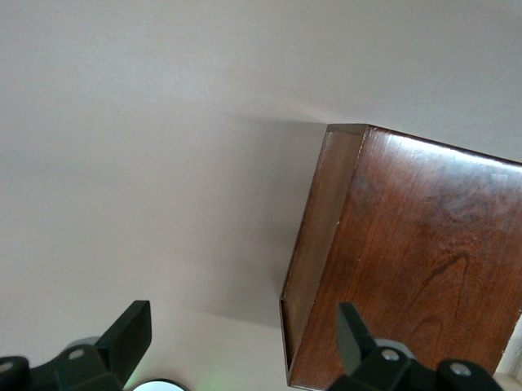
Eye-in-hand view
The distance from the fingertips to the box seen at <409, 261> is 277 millimeters.
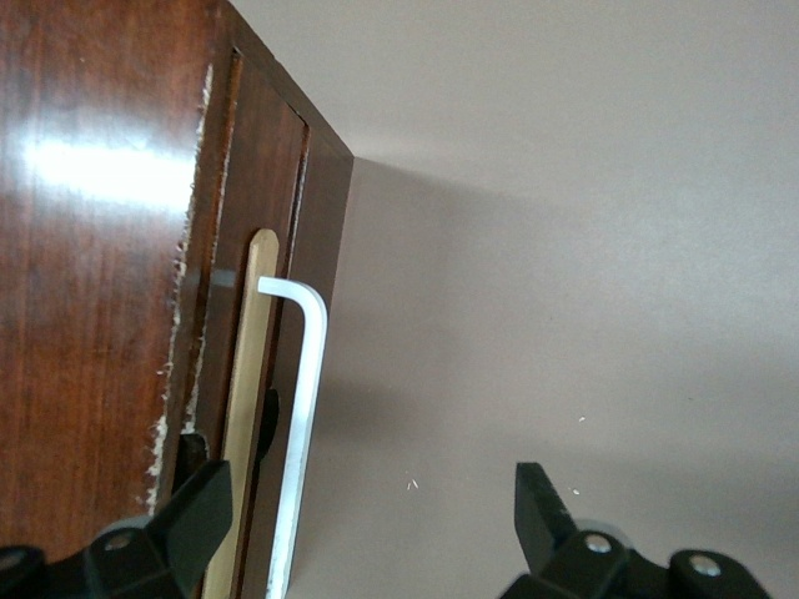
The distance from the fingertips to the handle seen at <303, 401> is 63 millimeters.
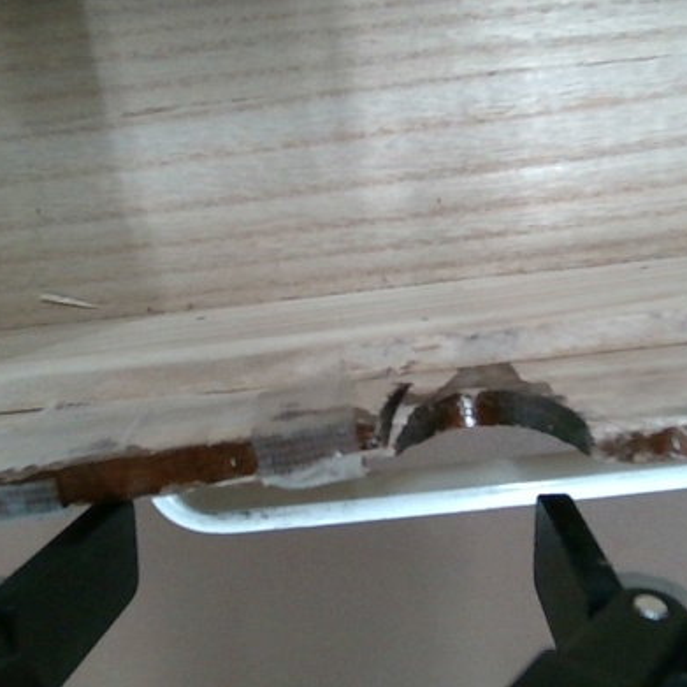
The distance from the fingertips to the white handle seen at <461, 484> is 37 millimeters.
